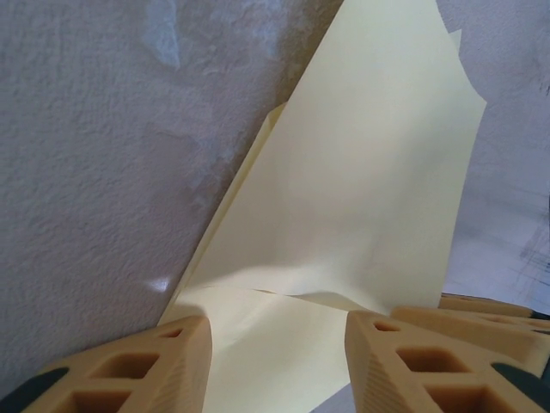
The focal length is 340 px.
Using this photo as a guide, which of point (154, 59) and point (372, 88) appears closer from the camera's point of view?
point (154, 59)

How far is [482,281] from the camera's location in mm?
284

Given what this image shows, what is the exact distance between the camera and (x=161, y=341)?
0.07 meters

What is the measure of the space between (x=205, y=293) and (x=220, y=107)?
4.8 cm

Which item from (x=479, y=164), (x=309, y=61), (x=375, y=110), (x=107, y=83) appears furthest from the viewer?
(x=479, y=164)

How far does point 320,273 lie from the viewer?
0.383 feet

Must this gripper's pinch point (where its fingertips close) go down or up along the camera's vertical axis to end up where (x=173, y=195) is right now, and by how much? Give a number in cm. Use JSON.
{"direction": "up", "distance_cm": 3.6}

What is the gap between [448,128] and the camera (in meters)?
0.14

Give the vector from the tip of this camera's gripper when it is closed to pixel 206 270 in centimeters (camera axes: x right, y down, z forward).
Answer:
(-1.7, -1.7, -0.8)

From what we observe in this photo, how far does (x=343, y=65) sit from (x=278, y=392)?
4.55 inches

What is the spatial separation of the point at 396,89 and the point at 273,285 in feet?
0.25

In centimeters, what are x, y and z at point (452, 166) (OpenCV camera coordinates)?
(8.4, -1.8, 15.5)

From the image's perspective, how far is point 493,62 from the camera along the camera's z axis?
5.94 inches

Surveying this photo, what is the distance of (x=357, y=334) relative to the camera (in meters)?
0.08

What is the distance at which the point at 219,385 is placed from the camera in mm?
104

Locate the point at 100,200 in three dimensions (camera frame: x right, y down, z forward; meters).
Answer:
(-0.033, -0.001, 0.064)

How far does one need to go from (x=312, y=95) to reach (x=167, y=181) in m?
0.04

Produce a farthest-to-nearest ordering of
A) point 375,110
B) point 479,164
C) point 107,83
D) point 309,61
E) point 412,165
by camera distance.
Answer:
1. point 479,164
2. point 412,165
3. point 375,110
4. point 309,61
5. point 107,83

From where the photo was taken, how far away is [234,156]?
80 mm

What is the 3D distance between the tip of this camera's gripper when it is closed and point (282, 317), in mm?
18

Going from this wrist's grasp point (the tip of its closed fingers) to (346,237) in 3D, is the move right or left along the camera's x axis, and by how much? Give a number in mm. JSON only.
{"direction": "right", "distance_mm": 26}

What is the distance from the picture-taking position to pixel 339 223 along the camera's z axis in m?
0.11

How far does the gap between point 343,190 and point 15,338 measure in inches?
3.58

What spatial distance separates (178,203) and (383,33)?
0.254 feet

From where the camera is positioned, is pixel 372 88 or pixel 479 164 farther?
pixel 479 164

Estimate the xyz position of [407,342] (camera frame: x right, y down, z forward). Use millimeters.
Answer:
(29, 30, 71)
